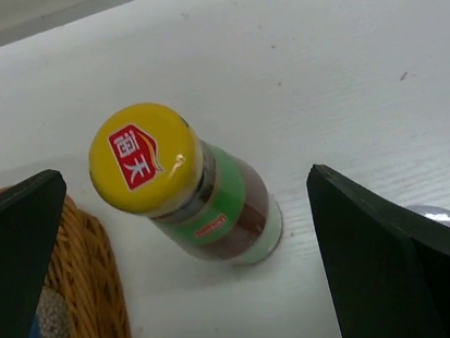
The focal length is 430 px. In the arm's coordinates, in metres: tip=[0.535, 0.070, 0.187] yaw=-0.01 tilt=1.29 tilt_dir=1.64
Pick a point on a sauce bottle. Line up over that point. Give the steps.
Sauce bottle: at (155, 172)
Spot straight below the gripper: (184, 178)
Error right in the image: about 0.001 m
Error up in the image: about -0.007 m
Image right, in the arm's axes = (cos(yaw), sin(yaw)) = (cos(-0.01), sin(-0.01)) = (1.000, -0.010)
Image up, in the arm's axes = (-sin(yaw), cos(yaw)) = (0.010, 1.000)
Move = error right * image right + error up * image up = 0.001 * (1.000, -0.010) + (-0.007) * (0.010, 1.000) = (0.001, -0.007) m
New position = tip + move = (0.535, 0.070) + (0.001, -0.007) = (0.536, 0.063) m
Distance to move = sqrt(0.001^2 + (-0.007)^2) = 0.007 m
Lined up to begin with (within 0.02 m)? 0.007 < 0.02, so yes
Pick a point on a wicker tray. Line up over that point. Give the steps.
Wicker tray: at (82, 272)
Spot straight below the gripper: (184, 178)
Error right in the image: about -0.094 m
Error up in the image: about -0.022 m
Image right, in the arm's axes = (cos(yaw), sin(yaw)) = (cos(-0.01), sin(-0.01)) = (1.000, -0.010)
Image up, in the arm's axes = (-sin(yaw), cos(yaw)) = (0.010, 1.000)
Move = error right * image right + error up * image up = -0.094 * (1.000, -0.010) + (-0.022) * (0.010, 1.000) = (-0.094, -0.021) m
New position = tip + move = (0.535, 0.070) + (-0.094, -0.021) = (0.441, 0.049) m
Distance to move = sqrt((-0.094)^2 + (-0.021)^2) = 0.096 m
Lined up to begin with (within 0.02 m)? 0.096 >= 0.02, so no
